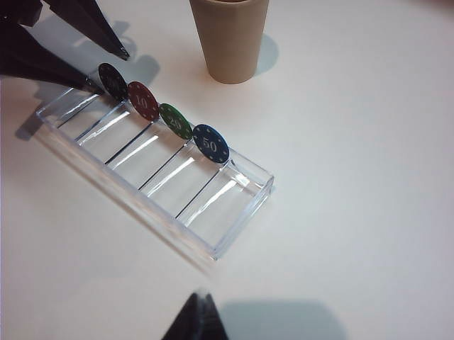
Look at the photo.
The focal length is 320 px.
In the wrist view, the vertical jog that puts the tool tip in line with the cup is 4.4 cm up.
Straight-line range from the fingertips to the chip near (208, 139): 18.0 cm.
Measured left/right from the fingertips, the cup sits 0.3 cm to the right.
